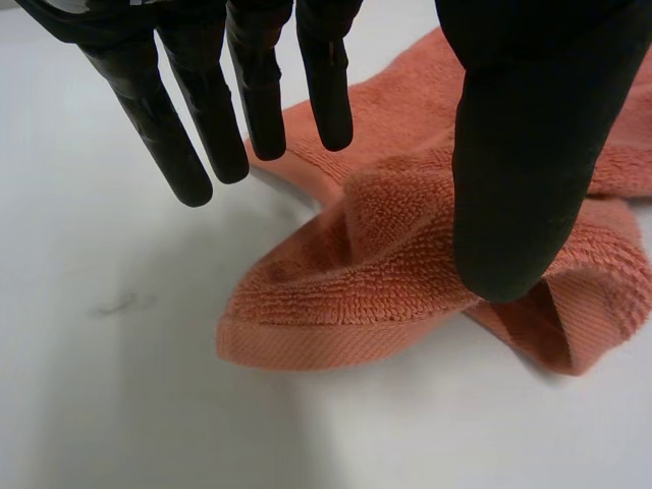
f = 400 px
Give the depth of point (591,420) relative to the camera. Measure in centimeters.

14.0

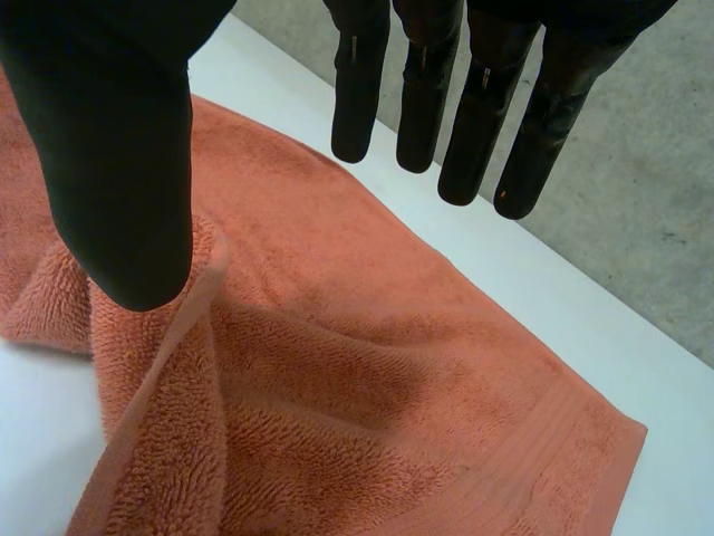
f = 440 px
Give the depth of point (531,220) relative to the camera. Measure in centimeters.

66.3

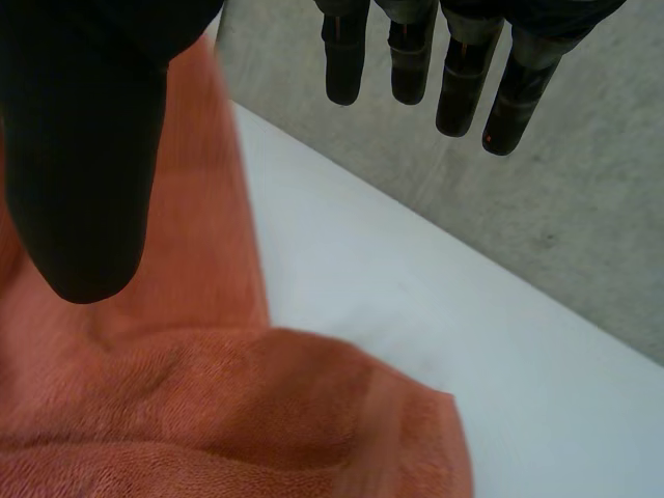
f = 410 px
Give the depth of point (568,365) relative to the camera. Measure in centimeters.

45.4

